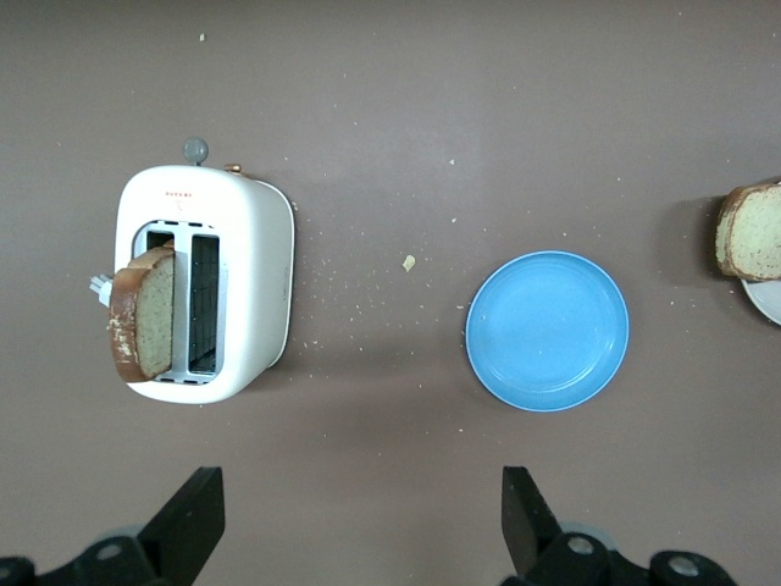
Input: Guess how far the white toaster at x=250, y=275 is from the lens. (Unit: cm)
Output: around 43.1 cm
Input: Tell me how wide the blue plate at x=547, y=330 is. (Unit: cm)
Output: around 19.9 cm
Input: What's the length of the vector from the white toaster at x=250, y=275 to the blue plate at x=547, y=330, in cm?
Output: around 36.2 cm
